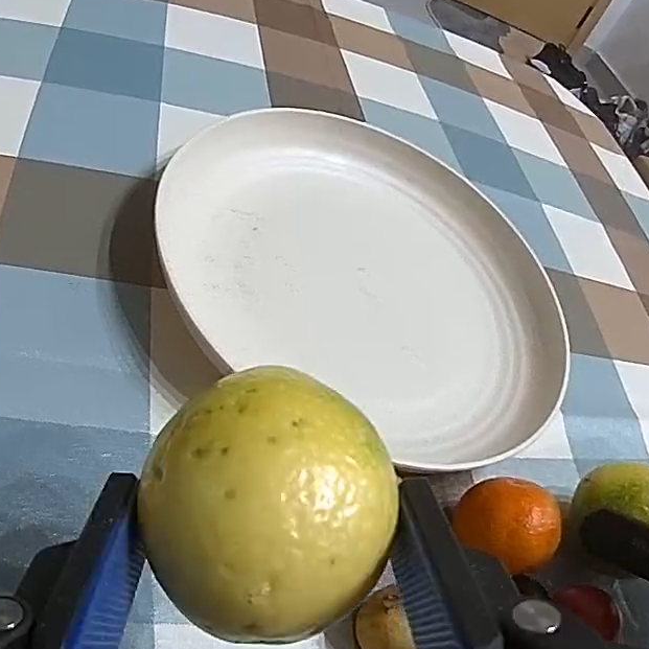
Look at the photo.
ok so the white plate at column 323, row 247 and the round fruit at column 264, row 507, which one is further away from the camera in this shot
the white plate
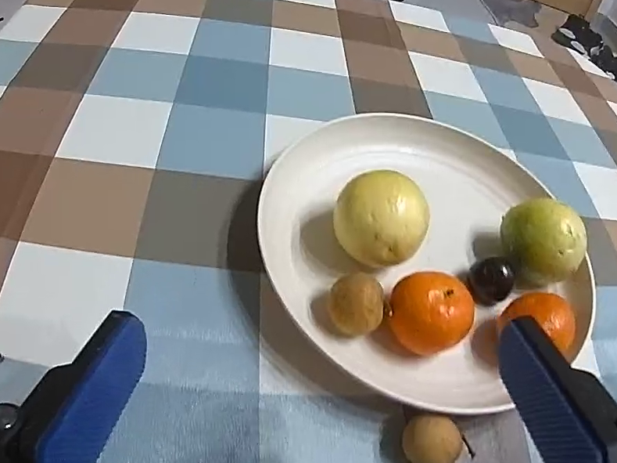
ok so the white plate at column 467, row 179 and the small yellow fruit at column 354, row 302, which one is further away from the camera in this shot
the white plate
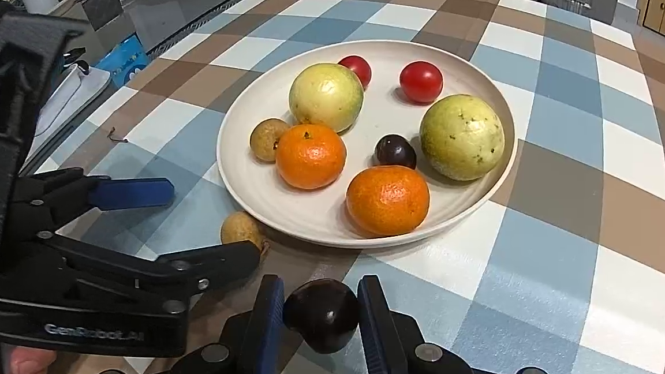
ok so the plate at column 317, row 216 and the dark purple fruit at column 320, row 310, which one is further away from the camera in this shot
the plate
